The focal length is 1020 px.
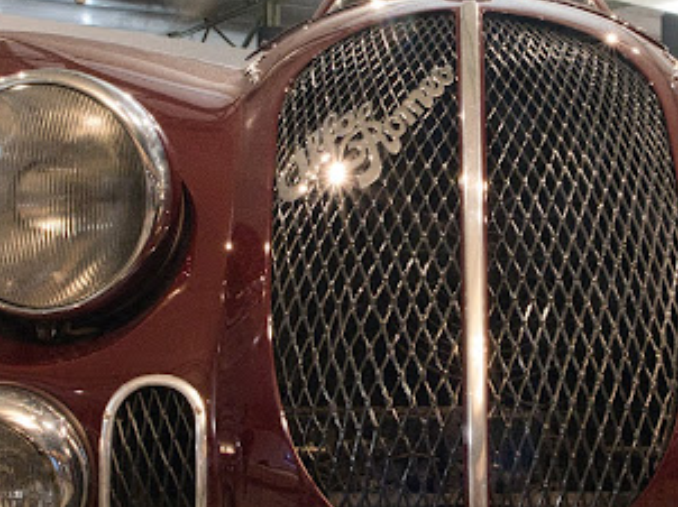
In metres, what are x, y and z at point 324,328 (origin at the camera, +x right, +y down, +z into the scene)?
(-0.01, 0.08, 1.10)

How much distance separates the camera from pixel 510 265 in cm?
110

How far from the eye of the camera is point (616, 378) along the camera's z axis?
105 centimetres

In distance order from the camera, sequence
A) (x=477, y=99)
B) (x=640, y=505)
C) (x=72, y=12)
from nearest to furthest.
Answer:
(x=640, y=505) < (x=477, y=99) < (x=72, y=12)

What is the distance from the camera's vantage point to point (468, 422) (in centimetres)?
101

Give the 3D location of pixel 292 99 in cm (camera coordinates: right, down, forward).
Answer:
(-6, -20, 131)

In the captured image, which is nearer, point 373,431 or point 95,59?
point 373,431

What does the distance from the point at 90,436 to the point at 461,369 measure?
1.23 feet

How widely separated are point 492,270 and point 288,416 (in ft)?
0.87

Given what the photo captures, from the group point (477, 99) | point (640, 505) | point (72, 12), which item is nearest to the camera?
point (640, 505)

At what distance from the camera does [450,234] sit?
43.8 inches

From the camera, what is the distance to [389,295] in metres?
1.09

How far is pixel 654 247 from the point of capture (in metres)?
1.12

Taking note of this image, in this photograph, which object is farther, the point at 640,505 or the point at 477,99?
the point at 477,99

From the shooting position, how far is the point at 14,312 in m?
1.08

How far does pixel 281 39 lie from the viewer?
1.74 meters

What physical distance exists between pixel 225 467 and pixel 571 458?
1.15 ft

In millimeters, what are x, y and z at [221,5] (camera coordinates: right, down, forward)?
(-1461, -3121, 12940)

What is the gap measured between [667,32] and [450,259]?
1201 cm

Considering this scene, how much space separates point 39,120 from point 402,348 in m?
0.45

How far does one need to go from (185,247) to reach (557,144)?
1.48 ft

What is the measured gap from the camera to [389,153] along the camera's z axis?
1.18 meters

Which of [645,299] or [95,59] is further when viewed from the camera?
[95,59]
